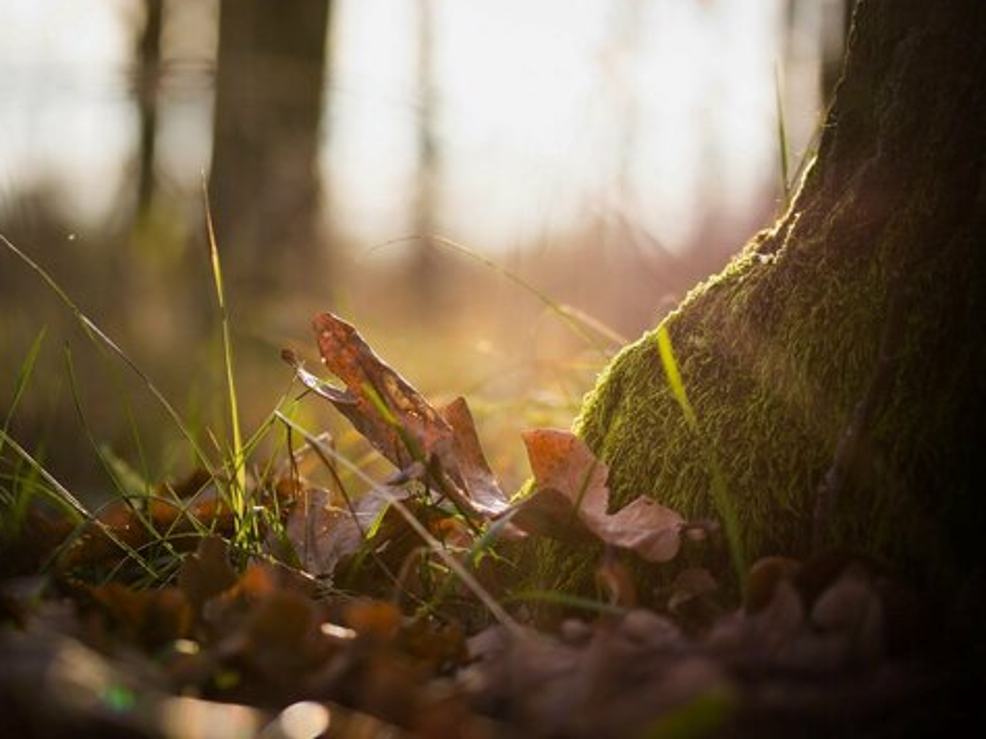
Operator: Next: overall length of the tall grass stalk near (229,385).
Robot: Roughly 11 centimeters at its longest.
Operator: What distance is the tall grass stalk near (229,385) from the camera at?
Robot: Roughly 51 centimeters from the viewpoint.
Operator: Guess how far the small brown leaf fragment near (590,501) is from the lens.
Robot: 45 centimeters, roughly.
